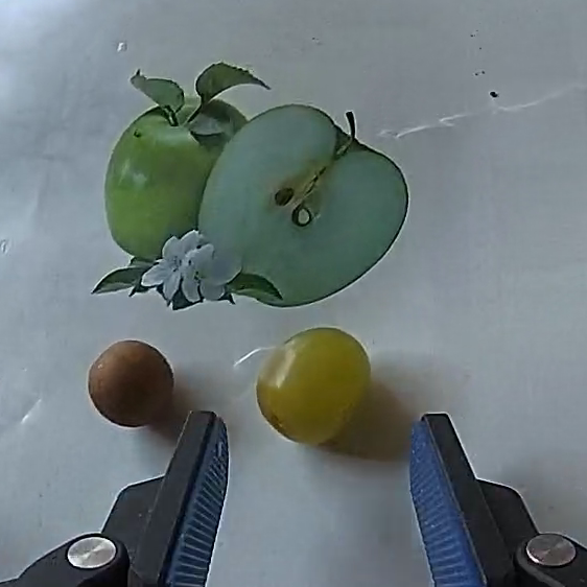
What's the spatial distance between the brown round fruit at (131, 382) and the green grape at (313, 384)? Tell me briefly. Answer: That's roughly 4.5 centimeters.
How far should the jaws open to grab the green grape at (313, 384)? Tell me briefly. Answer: Around 2.3 centimeters across.
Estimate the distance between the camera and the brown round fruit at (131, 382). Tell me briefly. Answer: The brown round fruit at (131, 382) sits about 14.7 centimeters away.
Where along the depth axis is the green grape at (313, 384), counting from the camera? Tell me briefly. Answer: 13.6 centimeters.
